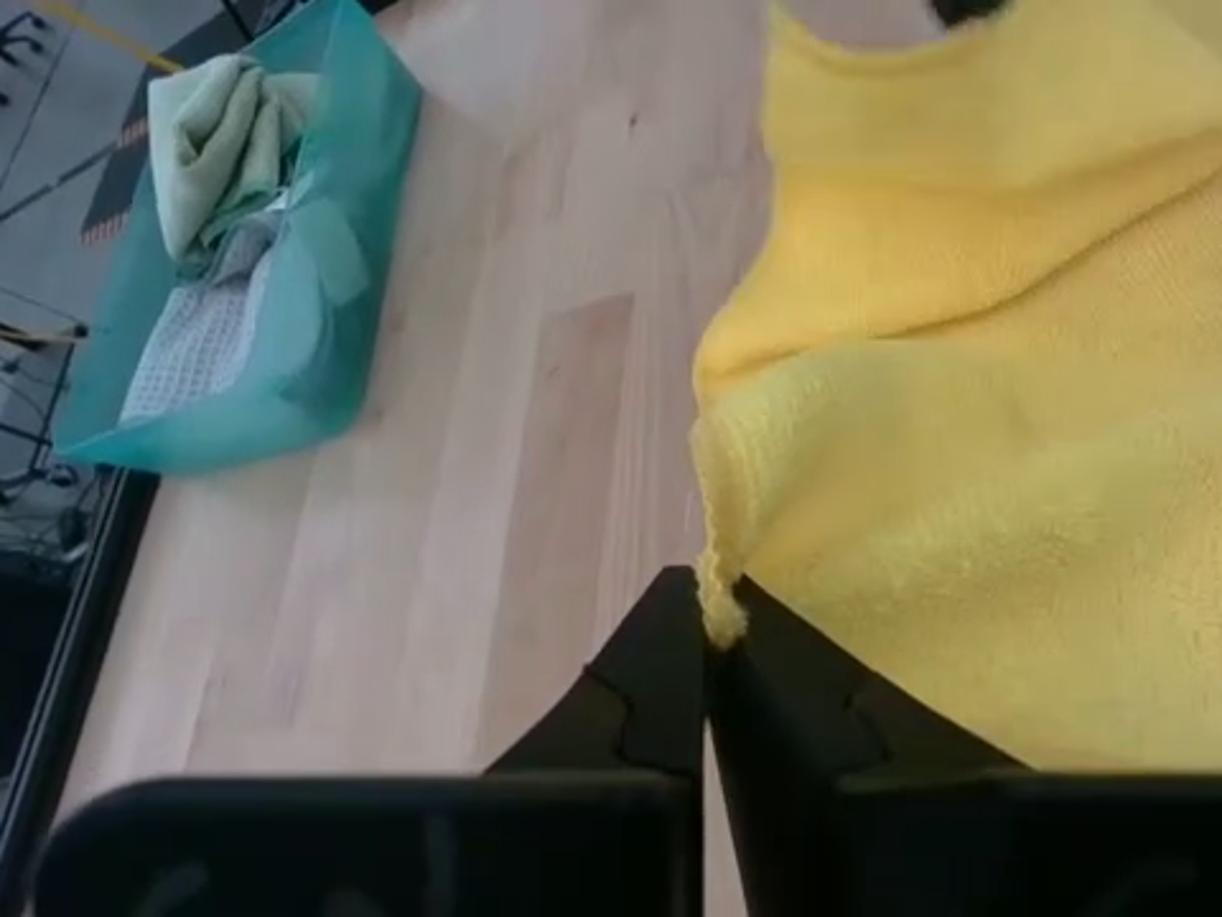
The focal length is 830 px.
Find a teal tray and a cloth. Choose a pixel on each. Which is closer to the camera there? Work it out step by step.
Teal tray: pixel (291, 403), depth ~ 39.1 cm
Cloth: pixel (227, 110), depth ~ 44.2 cm
Comparison: 39.1 < 44.2
Closer: teal tray
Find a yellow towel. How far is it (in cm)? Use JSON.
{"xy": [1065, 360], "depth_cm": 19.4}
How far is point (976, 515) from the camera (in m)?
0.177
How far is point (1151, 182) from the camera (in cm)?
19.3
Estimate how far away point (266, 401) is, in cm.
38.5
